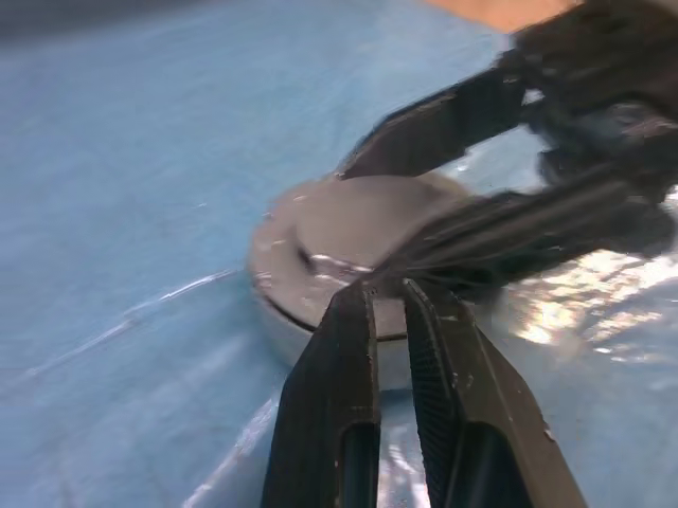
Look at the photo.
Prompt: Say whether the surface at (654, 413) is located less than 64 millimeters from the camera that shot this. Write 1 for yes and 0 for no.
Response: 0

Prompt: Guess how far the surface at (569, 340) is from the lens. Reply in plain English.
Response: The surface at (569, 340) has a depth from the camera of 166 millimeters.

Prompt: What's the distance to the surface at (629, 51) from the camera position? Reply in plain English.
Response: The camera is separated from the surface at (629, 51) by 105 millimeters.

Prompt: Determine whether the surface at (638, 321) or the surface at (372, 103) is closer to the camera. Reply in plain English.
Response: Out of the surface at (638, 321) and the surface at (372, 103), closest to the camera is the surface at (638, 321).

Prompt: depth of the surface at (394, 191)
Reply in plain English.
Response: In camera coordinates, the surface at (394, 191) has a depth of 153 millimeters.

Prompt: In this picture, how far from the camera is the surface at (150, 346)? Reply in plain English.
Response: The image puts the surface at (150, 346) at a depth of 154 millimeters.

Prompt: The surface at (569, 340) to the surface at (654, 413), how far? Reply in plain English.
Response: The estimated distance from the surface at (654, 413) to the surface at (569, 340) is 36 millimeters.

